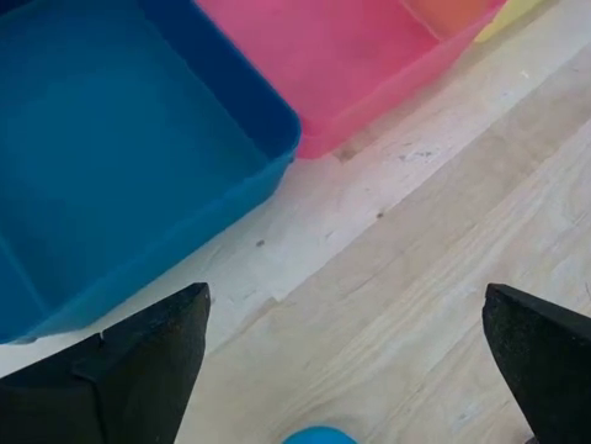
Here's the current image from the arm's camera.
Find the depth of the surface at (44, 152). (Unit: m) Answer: That's 0.276 m.
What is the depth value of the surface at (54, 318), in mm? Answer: About 186 mm from the camera.
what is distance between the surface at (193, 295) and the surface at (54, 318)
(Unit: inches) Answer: They're about 5.0 in apart.
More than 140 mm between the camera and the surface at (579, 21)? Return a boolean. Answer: true
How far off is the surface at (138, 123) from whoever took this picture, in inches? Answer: Looks like 11.3 in.
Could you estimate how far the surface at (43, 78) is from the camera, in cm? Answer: It's roughly 29.4 cm from the lens.
